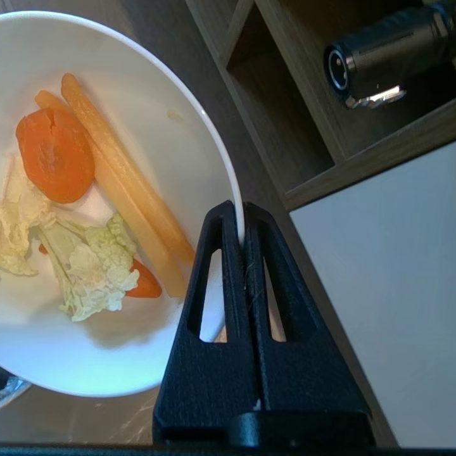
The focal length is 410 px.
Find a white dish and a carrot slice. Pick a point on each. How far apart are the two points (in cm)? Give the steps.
White dish: at (99, 356), depth: about 15.4 cm
Carrot slice: at (50, 133), depth: about 15.3 cm
Difference in the image plane: about 8.6 cm
Depth difference = 15.4 - 15.3 = 0.1 cm
Straight-line distance = sqrt(difference in the image plane^2 + depth difference^2) = sqrt(8.6^2 + 0.1^2) = 8.6 cm
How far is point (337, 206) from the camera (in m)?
0.375
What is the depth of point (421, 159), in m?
0.252
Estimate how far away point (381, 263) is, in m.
0.347
